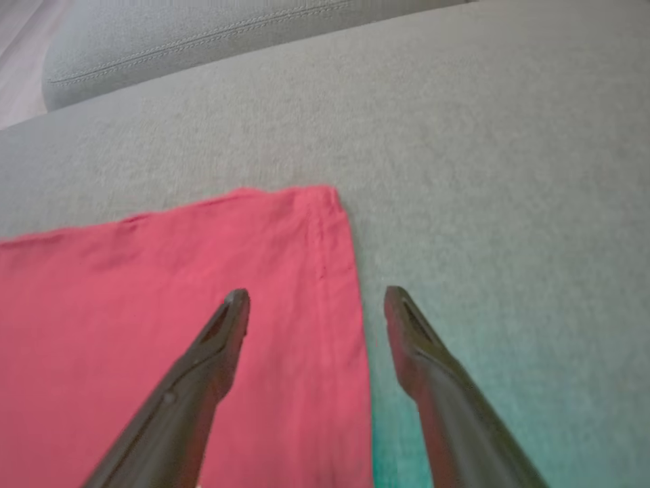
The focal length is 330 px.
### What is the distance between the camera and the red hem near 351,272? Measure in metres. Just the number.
0.137

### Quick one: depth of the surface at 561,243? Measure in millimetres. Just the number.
135

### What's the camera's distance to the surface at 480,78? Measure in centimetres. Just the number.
19.8

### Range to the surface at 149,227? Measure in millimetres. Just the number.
162

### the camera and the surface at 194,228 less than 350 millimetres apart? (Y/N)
Y

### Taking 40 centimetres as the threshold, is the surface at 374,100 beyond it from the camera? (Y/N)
N

